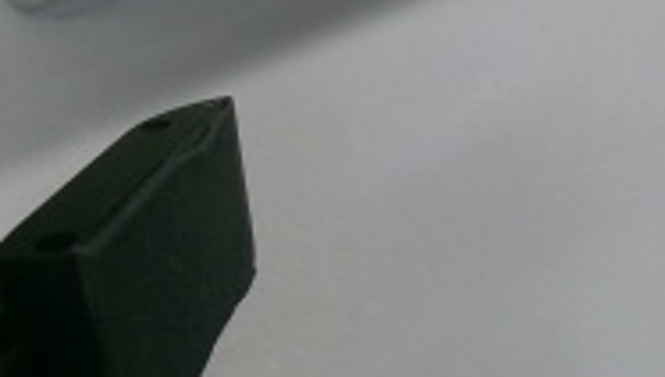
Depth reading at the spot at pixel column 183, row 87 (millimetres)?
Around 230 millimeters.
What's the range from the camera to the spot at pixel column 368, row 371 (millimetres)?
Around 193 millimeters.
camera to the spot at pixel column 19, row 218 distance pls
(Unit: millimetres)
Around 215 millimeters.
